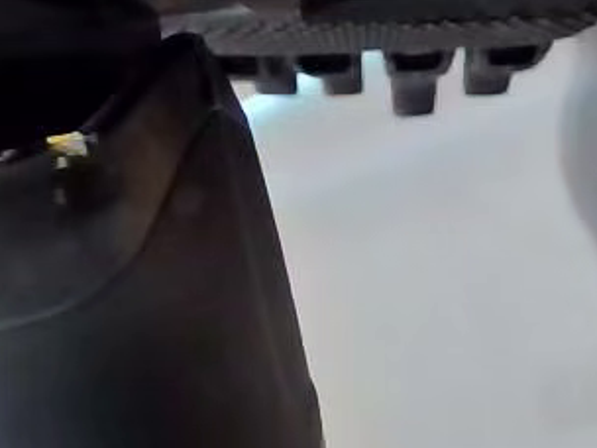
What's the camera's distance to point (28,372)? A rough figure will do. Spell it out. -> Sixty-nine millimetres.
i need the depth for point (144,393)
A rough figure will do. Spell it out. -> Seventy-two millimetres.
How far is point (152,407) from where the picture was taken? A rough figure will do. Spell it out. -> Seventy-three millimetres.
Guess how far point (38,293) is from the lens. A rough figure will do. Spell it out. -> Sixty-six millimetres.
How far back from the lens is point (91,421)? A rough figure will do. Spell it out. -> Seventy-one millimetres.
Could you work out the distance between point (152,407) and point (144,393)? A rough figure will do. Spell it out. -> Two millimetres.
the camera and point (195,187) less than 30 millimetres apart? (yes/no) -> No.
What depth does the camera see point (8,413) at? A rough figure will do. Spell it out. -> Seventy millimetres.
